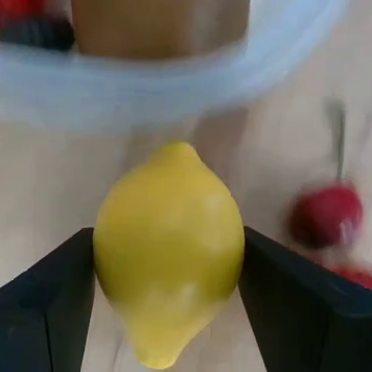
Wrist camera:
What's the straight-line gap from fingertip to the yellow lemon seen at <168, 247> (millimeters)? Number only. 29
